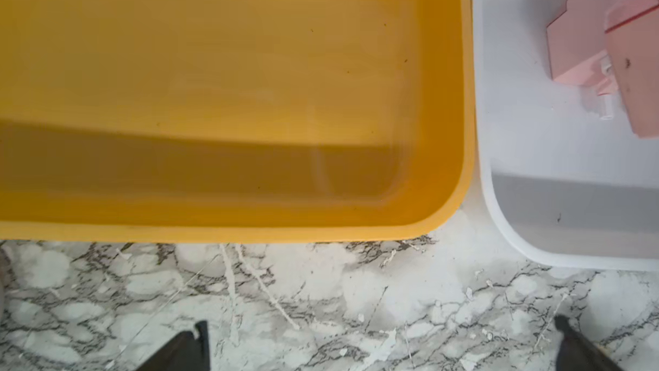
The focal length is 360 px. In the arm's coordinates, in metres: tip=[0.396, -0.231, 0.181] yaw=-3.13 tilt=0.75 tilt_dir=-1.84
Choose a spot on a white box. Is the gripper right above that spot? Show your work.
White box: pixel (533, 159)
Spot straight below the gripper: (310, 279)
Offset right in the picture ≈ 0.182 m
Offset up in the picture ≈ 0.086 m
Picture right, in the arm's axes = (cos(yaw), sin(yaw)) = (cos(-3.13), sin(-3.13)) = (-1.000, -0.012)
Picture up, in the arm's axes = (-sin(yaw), cos(yaw)) = (0.012, -1.000)
Move = offset right × picture right + offset up × picture up = 0.182 × (-1.000, -0.012) + 0.086 × (0.012, -1.000) = (-0.181, -0.088) m
Target = tip + move = (0.396, -0.231) + (-0.181, -0.088) = (0.215, -0.319) m
Length of the move = √((-0.181)² + (-0.088)²) = 0.201 m
Lined up (within 0.02 m)? 0.201 ≥ 0.02, so no
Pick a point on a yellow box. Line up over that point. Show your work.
Yellow box: pixel (177, 63)
Spot straight below the gripper: (310, 279)
Offset right in the picture ≈ -0.099 m
Offset up in the picture ≈ 0.138 m
Picture right, in the arm's axes = (cos(yaw), sin(yaw)) = (cos(-3.13), sin(-3.13)) = (-1.000, -0.012)
Picture up, in the arm's axes = (-sin(yaw), cos(yaw)) = (0.012, -1.000)
Move = offset right × picture right + offset up × picture up = -0.099 × (-1.000, -0.012) + 0.138 × (0.012, -1.000) = (0.101, -0.137) m
Target = tip + move = (0.396, -0.231) + (0.101, -0.137) = (0.497, -0.368) m
Length of the move = √(0.101² + (-0.137)²) = 0.170 m
Lined up to begin with (within 0.02 m)? 0.170 ≥ 0.02, so no
